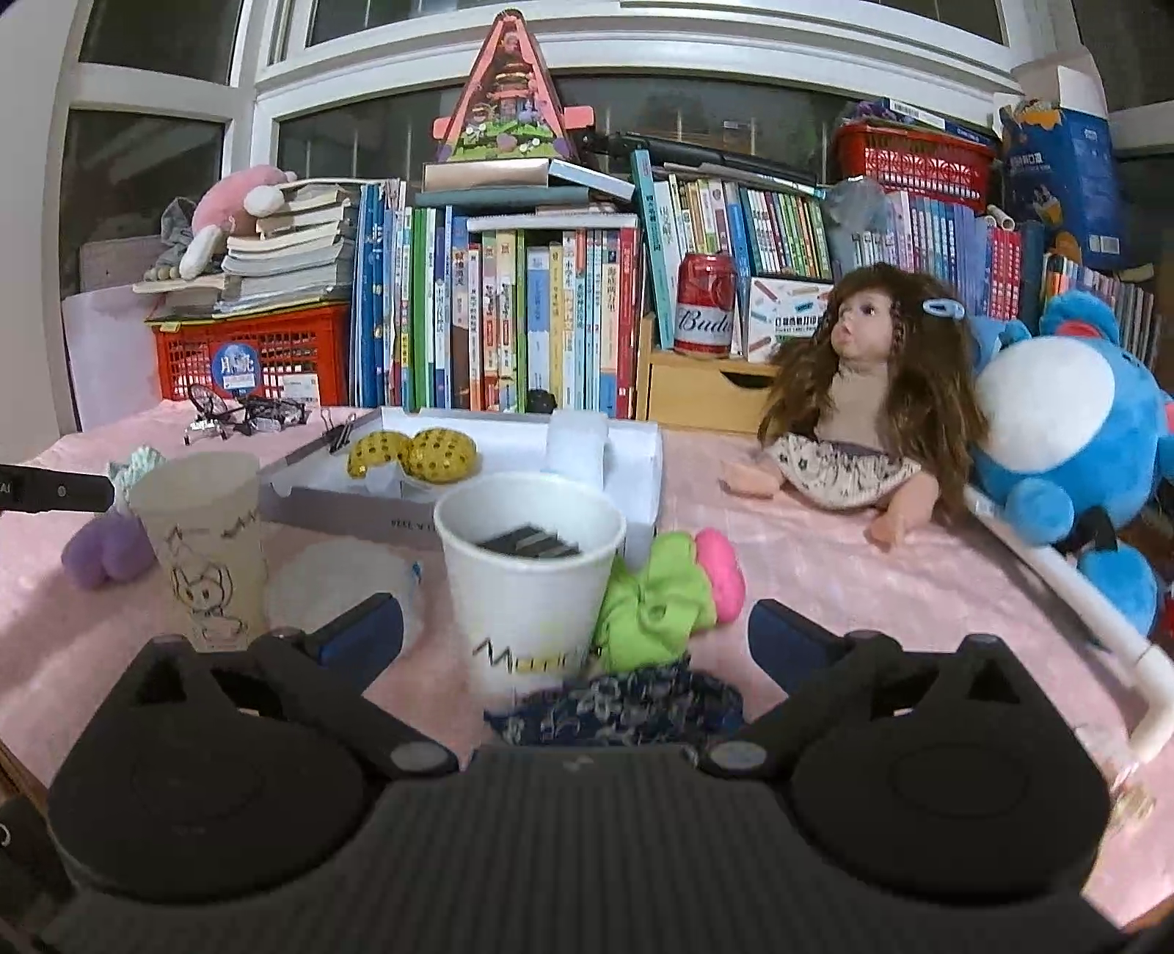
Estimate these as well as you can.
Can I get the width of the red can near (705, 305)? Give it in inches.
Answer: 2.4 in
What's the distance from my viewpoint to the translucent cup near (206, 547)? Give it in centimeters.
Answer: 21.1 cm
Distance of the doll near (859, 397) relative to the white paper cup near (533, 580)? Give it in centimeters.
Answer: 36.4 cm
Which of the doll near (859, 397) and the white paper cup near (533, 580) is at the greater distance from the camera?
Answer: The doll
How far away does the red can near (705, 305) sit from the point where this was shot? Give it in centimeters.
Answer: 55.3 cm
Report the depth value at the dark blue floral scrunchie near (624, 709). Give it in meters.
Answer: 0.190 m
